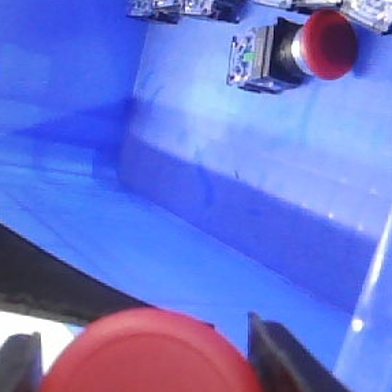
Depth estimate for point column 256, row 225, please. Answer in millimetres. It's 413 mm away.
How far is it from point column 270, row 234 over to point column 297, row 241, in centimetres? approx 2.2 cm
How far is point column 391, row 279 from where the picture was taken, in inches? About 6.1 in.
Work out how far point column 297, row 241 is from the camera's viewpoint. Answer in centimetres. Somewhere near 38.5 cm.
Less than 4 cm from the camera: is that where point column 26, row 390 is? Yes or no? no
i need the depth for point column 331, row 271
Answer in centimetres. 36.2 cm.
